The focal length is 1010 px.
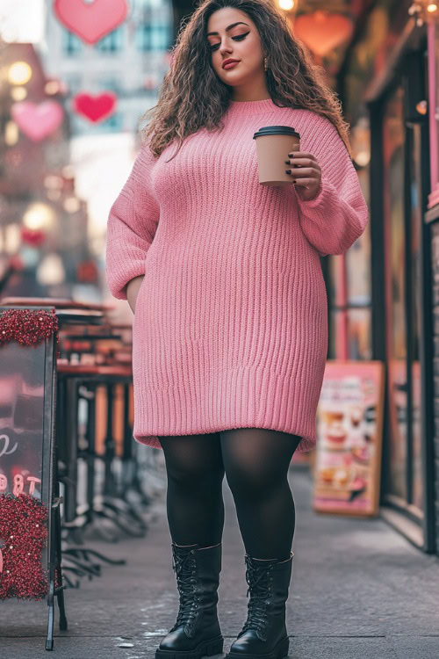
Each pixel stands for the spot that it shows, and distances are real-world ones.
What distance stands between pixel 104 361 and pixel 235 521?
5.52 feet

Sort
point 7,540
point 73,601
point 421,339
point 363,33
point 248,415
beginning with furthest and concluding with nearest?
point 363,33 > point 421,339 > point 73,601 > point 7,540 > point 248,415

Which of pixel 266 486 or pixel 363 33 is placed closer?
pixel 266 486

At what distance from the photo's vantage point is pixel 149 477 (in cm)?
968

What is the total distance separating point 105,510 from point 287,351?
14.3ft

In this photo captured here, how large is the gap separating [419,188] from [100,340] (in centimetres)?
189

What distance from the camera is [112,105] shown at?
1216 centimetres

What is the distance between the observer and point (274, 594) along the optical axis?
2.91m

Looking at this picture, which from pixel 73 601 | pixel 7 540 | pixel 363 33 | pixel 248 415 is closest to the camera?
pixel 248 415

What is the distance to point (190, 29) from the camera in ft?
10.6

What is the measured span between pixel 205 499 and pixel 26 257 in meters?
36.5

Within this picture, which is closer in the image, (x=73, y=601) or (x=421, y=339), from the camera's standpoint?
(x=73, y=601)

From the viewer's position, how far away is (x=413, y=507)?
5949 millimetres

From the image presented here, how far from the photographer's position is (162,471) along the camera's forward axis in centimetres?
981

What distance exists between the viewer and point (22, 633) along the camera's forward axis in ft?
11.2

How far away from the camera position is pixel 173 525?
3.07 meters

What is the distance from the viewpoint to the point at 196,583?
304 cm

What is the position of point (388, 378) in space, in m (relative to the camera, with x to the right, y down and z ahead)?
(1.15, 0.33, 6.86)

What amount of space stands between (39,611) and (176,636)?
1018 mm

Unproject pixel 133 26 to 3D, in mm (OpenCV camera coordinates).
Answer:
(-1095, -3830, 12805)

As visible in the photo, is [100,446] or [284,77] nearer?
[284,77]

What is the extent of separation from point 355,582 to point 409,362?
6.48 feet

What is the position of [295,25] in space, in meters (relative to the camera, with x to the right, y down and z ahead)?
(0.55, -2.19, 7.29)
